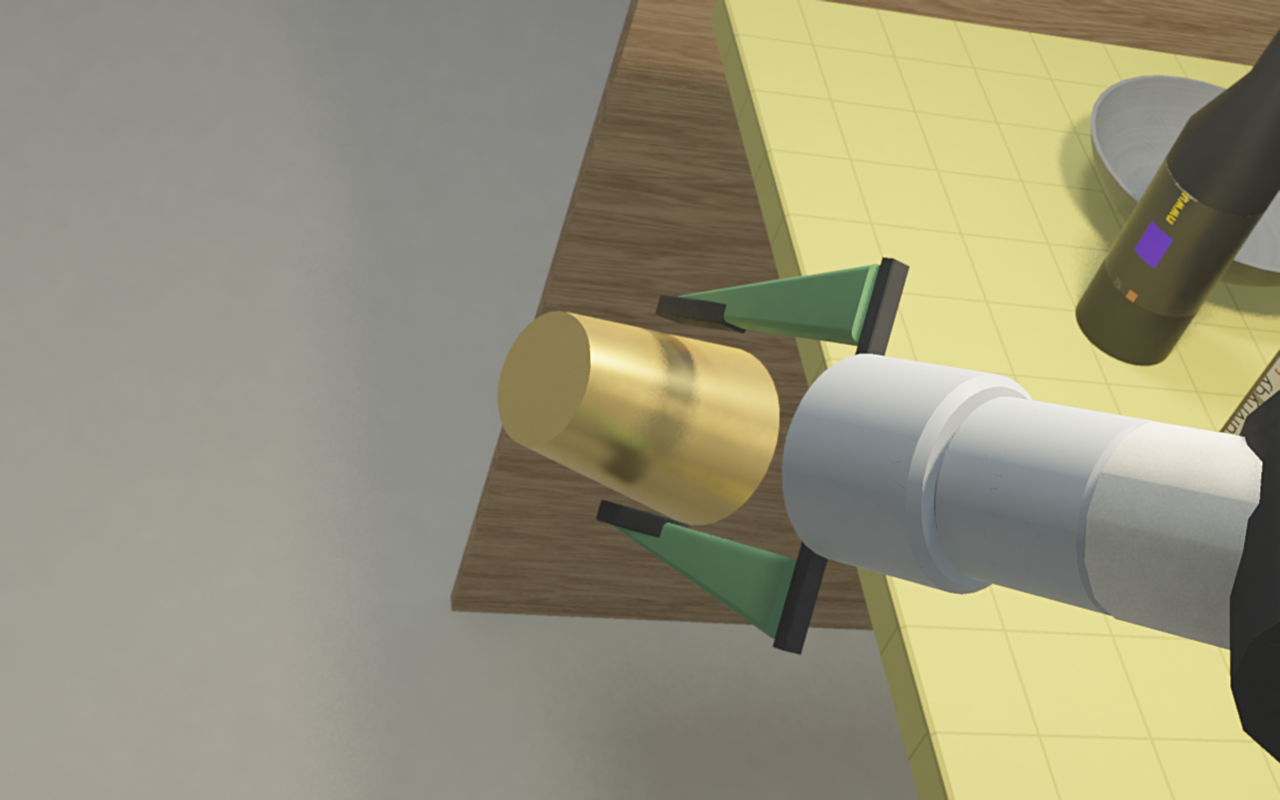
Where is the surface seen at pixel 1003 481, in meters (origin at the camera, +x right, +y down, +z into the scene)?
(0.103, 0.023, 0.497)

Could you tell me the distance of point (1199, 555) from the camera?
450 millimetres

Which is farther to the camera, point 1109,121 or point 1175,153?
point 1109,121

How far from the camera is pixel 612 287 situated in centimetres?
155.4

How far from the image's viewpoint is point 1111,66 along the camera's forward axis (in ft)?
4.030

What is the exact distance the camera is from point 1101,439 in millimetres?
485

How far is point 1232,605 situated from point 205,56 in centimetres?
217.0

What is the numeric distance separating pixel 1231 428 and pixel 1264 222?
1.032 ft

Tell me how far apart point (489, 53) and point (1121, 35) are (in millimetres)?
1332

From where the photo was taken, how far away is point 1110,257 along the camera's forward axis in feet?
3.245

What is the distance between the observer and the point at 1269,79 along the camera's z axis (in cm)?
88.7

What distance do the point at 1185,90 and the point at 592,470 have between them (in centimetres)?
66.6

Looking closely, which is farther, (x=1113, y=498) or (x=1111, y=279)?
(x=1111, y=279)

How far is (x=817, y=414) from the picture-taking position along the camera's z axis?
547 mm

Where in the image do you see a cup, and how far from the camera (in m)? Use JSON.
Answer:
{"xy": [642, 412], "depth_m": 0.627}

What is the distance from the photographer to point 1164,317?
0.977 meters

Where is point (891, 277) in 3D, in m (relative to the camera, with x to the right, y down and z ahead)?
(0.083, -0.040, 0.580)

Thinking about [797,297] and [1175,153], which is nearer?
[797,297]
